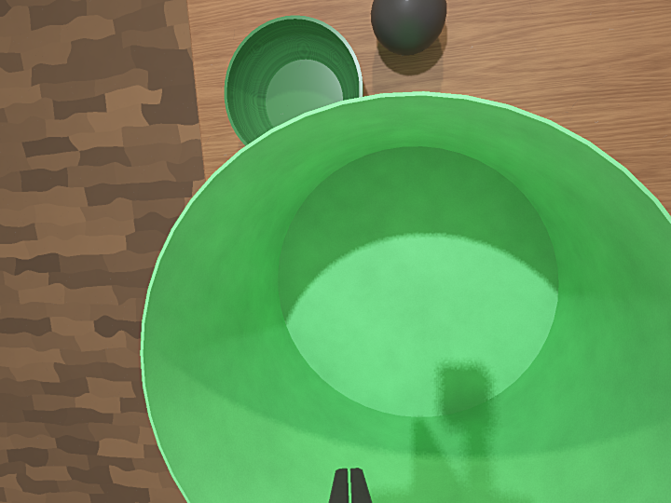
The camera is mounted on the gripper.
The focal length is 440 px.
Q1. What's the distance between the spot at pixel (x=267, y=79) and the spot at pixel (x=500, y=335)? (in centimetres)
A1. 29.9

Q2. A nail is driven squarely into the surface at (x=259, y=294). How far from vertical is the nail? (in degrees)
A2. 90

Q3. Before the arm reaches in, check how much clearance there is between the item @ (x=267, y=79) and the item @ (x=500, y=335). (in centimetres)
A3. 0.8

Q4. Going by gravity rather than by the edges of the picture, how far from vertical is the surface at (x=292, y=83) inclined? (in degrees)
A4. 90

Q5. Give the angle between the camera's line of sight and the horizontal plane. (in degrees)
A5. 76

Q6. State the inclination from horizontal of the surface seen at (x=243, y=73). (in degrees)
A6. 66

